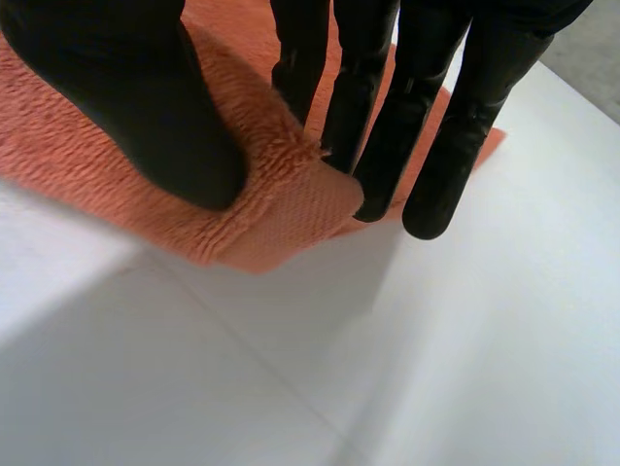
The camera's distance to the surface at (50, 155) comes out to 5.2 inches.
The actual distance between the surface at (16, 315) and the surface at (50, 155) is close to 2.1 inches.
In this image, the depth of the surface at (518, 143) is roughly 12.5 inches.
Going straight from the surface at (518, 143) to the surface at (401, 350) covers 9.4 inches.
